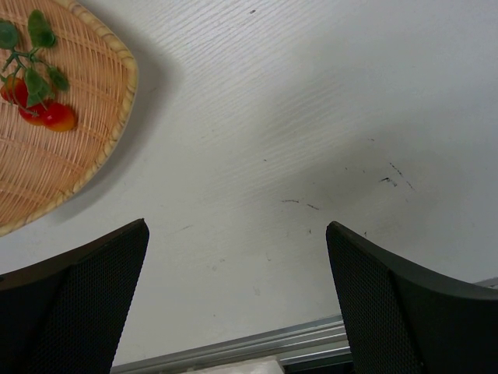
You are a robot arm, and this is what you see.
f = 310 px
(1) Tell me the sideways distance I'd have to cover to line up with the bowl located at x=47, y=165. Measure in cm. Roughly is fine.
Solution: 19 centimeters left
(2) Give the along-axis distance from the fingertip plane to the bowl located at x=47, y=165. Measure in cm. Roughly is fine.
Solution: 13 centimeters
